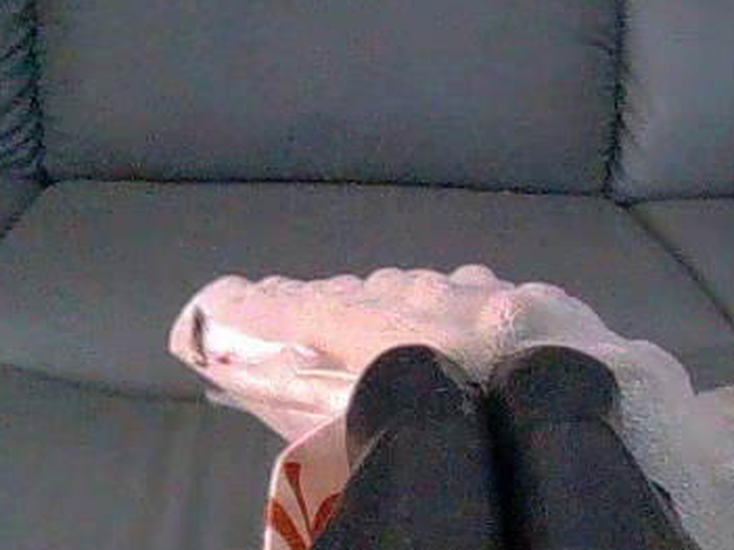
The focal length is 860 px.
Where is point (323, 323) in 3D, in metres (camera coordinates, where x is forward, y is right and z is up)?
(0.134, -0.007, -0.008)

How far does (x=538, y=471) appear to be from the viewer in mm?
71

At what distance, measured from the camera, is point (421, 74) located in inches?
32.48

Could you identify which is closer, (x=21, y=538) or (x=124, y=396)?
(x=21, y=538)

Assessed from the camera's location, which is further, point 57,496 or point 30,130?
point 30,130

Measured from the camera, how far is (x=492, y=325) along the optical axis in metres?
0.107

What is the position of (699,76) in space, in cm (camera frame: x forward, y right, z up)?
(83.9, 33.0, 19.7)

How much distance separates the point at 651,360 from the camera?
0.105 m

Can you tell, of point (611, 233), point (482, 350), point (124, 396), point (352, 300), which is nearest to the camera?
point (482, 350)

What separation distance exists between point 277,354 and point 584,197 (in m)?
0.753

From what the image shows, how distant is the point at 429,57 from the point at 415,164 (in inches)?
3.99

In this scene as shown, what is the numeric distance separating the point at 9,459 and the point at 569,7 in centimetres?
65.8

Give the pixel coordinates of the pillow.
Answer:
(291,519)

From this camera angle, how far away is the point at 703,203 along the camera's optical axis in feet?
2.737

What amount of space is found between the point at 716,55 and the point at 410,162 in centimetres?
32.2

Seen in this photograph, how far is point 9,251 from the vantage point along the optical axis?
68.3 cm

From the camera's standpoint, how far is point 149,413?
51.4 centimetres

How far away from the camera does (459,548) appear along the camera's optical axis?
0.060 meters
